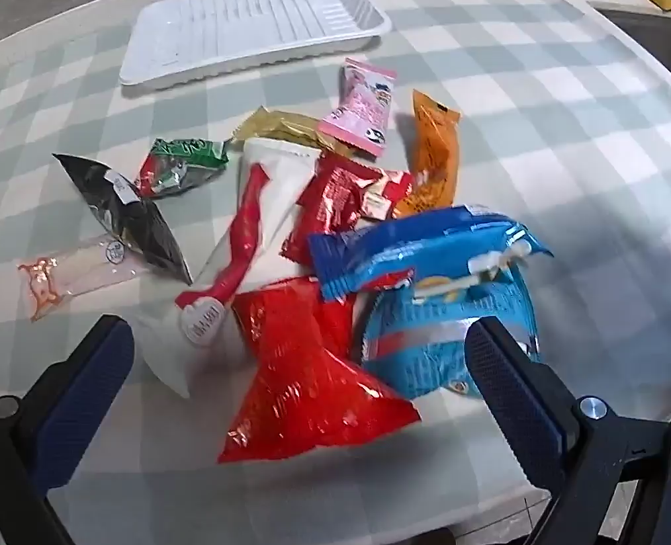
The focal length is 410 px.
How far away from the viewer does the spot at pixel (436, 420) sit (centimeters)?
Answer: 20.3 centimeters
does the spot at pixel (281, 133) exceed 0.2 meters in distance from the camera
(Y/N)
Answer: Y
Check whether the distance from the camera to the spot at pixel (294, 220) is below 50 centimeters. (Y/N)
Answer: Y
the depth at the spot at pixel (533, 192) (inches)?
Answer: 10.9 inches
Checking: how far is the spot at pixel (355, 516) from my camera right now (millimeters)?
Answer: 180 millimeters
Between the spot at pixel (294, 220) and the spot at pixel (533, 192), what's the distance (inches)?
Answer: 7.0 inches
